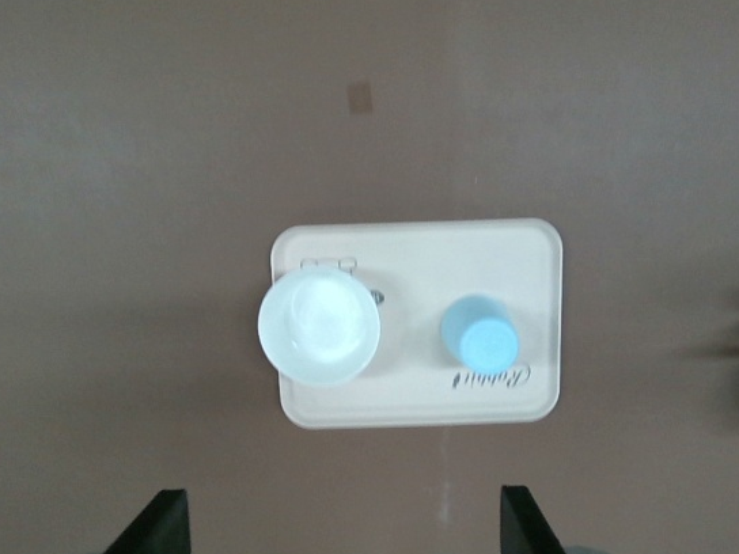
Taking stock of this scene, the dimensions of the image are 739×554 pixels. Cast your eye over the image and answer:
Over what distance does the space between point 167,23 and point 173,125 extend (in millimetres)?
99

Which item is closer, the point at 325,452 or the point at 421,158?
the point at 421,158

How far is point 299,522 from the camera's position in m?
0.60

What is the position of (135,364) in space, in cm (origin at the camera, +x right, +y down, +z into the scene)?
(-25.9, 9.7, 58.3)

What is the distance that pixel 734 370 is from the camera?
56.8 cm

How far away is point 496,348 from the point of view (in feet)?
1.56

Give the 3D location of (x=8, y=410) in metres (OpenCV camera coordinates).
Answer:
(-0.407, 0.151, 0.592)

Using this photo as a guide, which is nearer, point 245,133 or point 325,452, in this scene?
point 245,133

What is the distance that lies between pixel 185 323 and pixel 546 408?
409 mm

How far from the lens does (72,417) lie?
0.59 meters

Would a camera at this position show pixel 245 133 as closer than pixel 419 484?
Yes

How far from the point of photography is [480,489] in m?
0.59

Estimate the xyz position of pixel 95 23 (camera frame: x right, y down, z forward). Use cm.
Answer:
(-27.5, -25.4, 54.1)

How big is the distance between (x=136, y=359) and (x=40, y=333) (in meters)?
0.11

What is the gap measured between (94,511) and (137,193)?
0.37m

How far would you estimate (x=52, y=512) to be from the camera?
23.86 inches

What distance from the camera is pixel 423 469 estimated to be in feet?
1.94

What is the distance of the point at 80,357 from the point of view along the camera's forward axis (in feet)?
1.91

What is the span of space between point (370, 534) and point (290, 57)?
531mm

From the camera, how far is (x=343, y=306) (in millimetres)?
549

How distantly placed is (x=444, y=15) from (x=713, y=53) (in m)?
0.28
